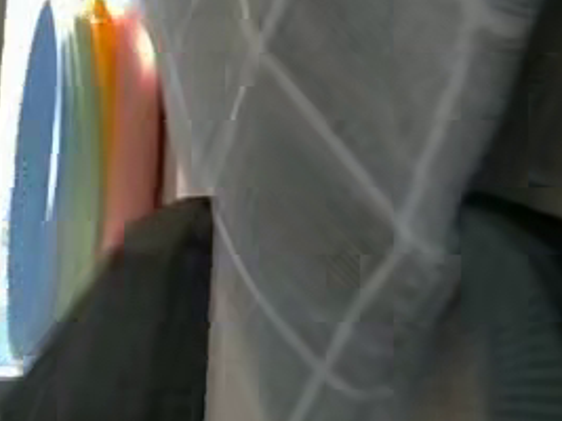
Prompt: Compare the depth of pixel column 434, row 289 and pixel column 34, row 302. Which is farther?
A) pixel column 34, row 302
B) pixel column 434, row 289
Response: A

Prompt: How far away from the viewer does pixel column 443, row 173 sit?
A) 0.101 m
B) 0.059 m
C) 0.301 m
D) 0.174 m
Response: A

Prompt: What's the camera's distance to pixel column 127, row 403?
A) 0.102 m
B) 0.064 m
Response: B

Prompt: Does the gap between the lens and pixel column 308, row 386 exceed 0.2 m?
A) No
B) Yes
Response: A

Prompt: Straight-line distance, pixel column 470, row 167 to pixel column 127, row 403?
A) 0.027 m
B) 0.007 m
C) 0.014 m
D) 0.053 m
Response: D

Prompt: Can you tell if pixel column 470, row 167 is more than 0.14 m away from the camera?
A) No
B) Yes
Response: A

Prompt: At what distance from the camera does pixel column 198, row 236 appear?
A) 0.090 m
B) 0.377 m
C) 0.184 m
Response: A

